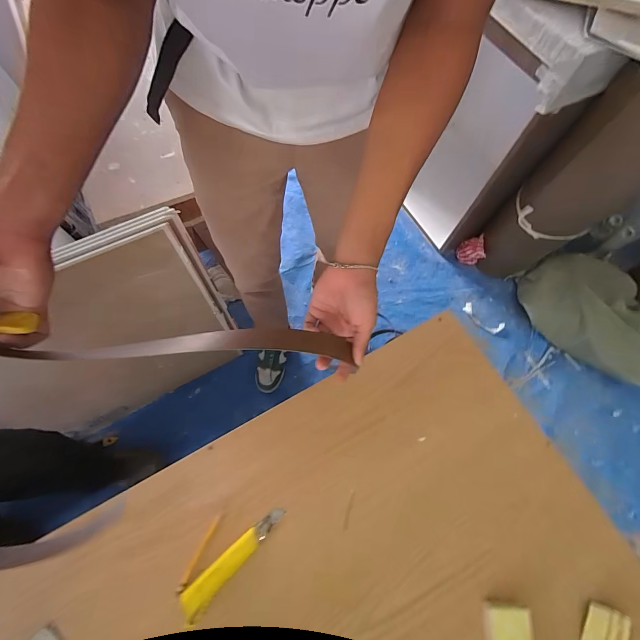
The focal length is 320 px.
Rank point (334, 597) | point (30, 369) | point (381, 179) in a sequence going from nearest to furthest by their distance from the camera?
point (381, 179) → point (334, 597) → point (30, 369)

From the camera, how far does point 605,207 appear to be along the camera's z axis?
1.03 metres

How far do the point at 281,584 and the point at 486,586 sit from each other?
303 millimetres

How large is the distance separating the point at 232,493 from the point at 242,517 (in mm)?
37

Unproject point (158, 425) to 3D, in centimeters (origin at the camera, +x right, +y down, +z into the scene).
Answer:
(-55.8, 36.4, 110.2)

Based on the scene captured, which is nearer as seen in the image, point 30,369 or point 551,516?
point 551,516

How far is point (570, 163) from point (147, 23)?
1.06 meters

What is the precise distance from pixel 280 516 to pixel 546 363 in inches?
48.20

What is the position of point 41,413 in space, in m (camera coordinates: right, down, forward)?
(-0.741, 0.247, 0.849)

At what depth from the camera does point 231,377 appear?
1149 mm

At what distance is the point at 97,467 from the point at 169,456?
20.0cm

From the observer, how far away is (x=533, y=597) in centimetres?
47.1

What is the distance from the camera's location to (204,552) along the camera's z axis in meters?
0.47

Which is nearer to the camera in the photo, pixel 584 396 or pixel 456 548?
pixel 456 548

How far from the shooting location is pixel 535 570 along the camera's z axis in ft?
1.59

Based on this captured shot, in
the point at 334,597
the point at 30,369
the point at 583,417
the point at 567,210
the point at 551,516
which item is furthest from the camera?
the point at 583,417

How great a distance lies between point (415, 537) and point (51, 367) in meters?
0.96

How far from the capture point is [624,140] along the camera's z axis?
783mm

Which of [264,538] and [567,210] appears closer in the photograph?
[264,538]

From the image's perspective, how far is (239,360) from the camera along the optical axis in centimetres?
116.8

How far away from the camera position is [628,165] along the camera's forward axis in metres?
0.89

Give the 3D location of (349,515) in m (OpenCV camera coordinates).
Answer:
(0.047, 0.308, 0.503)

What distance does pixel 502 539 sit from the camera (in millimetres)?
497
